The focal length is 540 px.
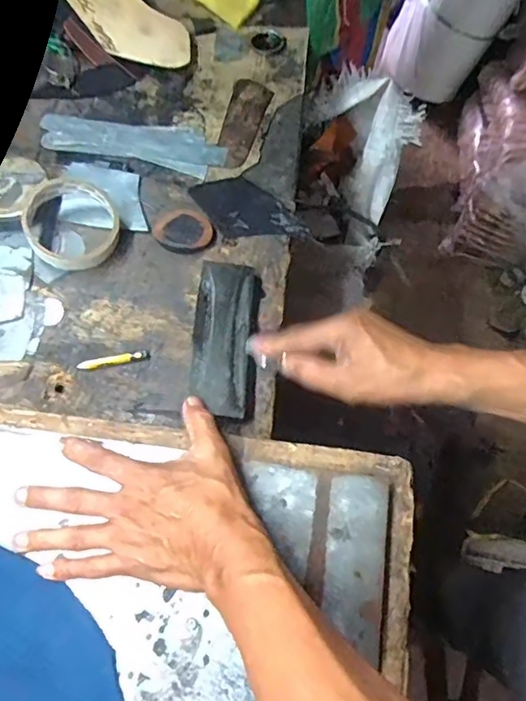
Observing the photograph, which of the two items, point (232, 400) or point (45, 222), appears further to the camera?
point (45, 222)

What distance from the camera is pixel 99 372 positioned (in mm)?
469

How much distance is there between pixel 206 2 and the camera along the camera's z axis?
0.683m

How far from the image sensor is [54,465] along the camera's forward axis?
15.86 inches

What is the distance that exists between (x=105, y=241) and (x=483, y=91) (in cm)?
161.0

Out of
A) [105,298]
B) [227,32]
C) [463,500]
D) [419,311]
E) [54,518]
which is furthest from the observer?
[419,311]

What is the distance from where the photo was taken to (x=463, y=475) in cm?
136.3

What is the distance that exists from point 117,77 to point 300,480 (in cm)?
52.9

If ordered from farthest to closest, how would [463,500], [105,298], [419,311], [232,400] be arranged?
1. [419,311]
2. [463,500]
3. [105,298]
4. [232,400]

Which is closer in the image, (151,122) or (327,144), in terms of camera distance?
(151,122)

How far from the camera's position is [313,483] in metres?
0.397

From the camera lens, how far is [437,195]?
1660 mm

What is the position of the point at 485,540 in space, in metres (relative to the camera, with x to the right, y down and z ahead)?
(0.511, 0.436, 1.227)

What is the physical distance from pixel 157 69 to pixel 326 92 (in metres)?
0.292

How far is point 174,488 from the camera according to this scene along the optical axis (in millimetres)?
367

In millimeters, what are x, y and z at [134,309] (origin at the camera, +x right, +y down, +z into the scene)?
(-119, -38, 496)

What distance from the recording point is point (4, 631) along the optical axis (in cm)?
36.5

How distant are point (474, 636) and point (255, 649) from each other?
0.823 m

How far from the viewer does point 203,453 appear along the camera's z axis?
38.7 cm

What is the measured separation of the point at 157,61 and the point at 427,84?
4.758 ft

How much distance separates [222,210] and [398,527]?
0.340m

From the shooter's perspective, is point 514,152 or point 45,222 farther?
point 514,152

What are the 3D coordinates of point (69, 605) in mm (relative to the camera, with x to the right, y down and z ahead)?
(-135, 178, 374)
